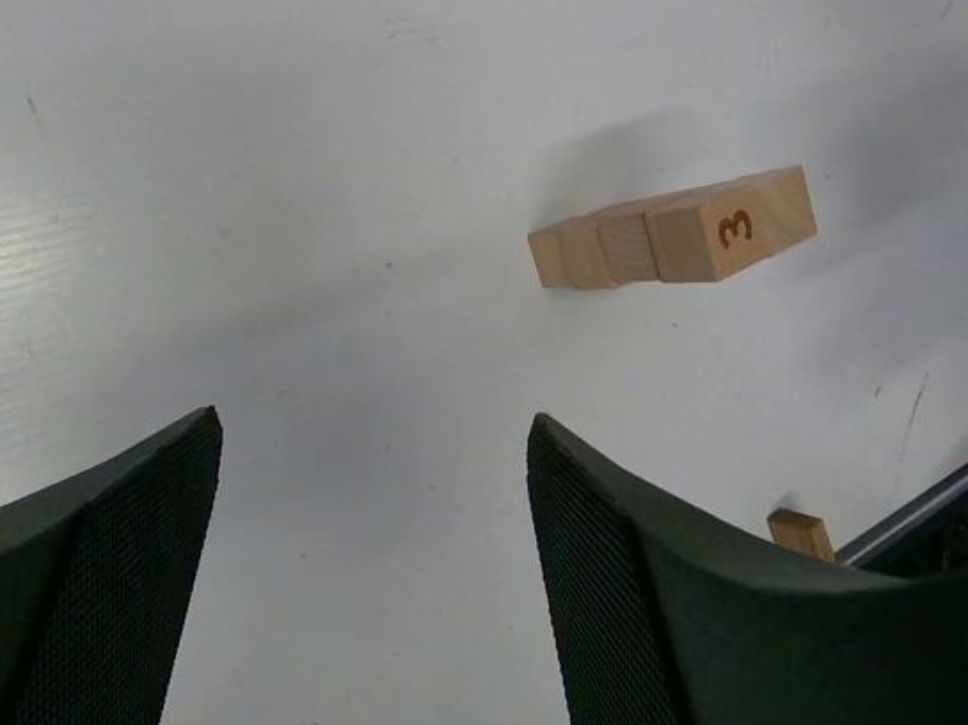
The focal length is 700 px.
Input: Could you work out how far sideways the hand has to go to line up with the wood block at (796,530)?
A. left: 25 cm
B. right: 25 cm
Output: B. right: 25 cm
Input: In gripper-forward terms, how far away is the wood block at (796,530) from the tips?
A. 10 cm
B. 22 cm
C. 46 cm
D. 5 cm
Output: A. 10 cm
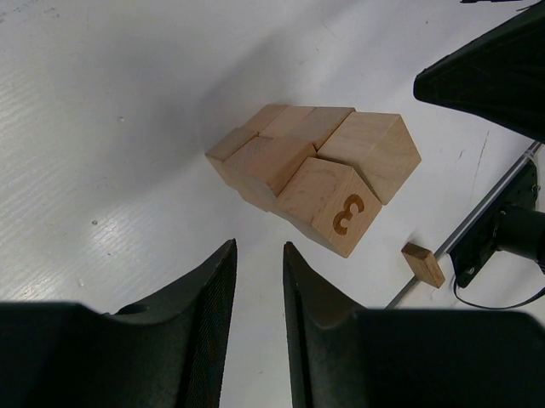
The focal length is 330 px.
Input: In gripper-forward terms, how far away is the brown wood block at (261,119) from the tips?
A. 15 cm
B. 10 cm
Output: B. 10 cm
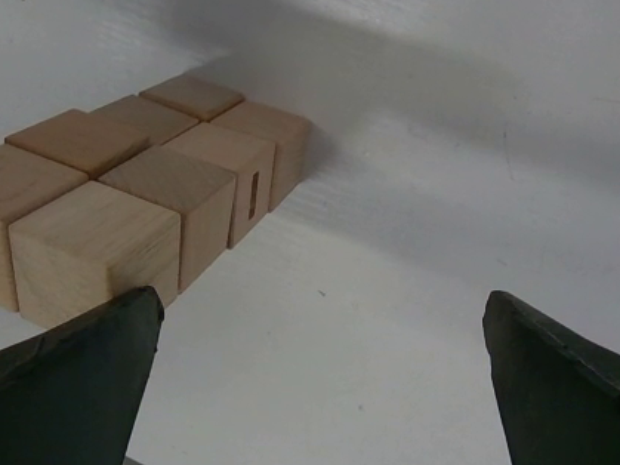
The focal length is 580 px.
Input: In gripper-forward terms, how far away is the brown wood block at (280,128) from the tips?
A. 15 cm
B. 9 cm
Output: B. 9 cm
